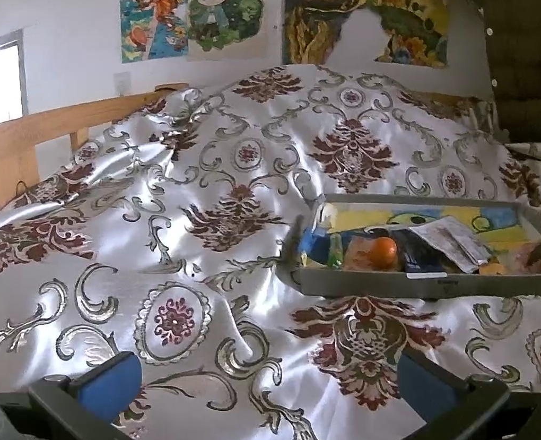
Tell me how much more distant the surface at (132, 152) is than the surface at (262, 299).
25.5 cm more distance.
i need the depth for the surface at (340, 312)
The camera is 38.2 cm from the surface at (340, 312).
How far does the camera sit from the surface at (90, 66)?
That's 127.9 cm.
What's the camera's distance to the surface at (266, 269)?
Somewhere near 44.9 cm.
